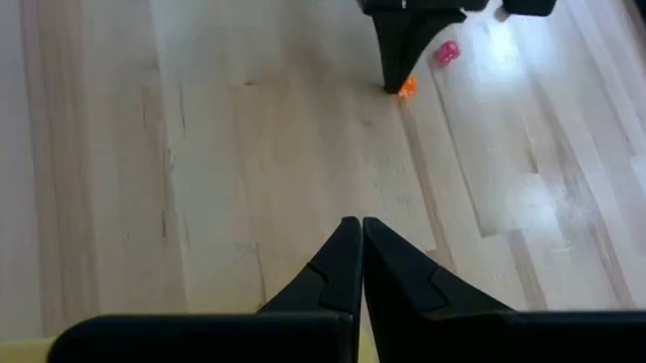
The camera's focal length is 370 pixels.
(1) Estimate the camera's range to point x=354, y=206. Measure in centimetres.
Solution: About 27 centimeters.
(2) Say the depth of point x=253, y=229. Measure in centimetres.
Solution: Roughly 24 centimeters.
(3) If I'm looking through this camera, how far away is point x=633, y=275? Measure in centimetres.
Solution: Looks like 34 centimeters.
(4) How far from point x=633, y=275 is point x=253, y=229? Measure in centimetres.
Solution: Around 35 centimeters, point to point.
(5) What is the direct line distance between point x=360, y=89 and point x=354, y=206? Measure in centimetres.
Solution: Straight line: 10 centimeters.
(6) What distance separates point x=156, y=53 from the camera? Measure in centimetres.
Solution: 26 centimeters from the camera.
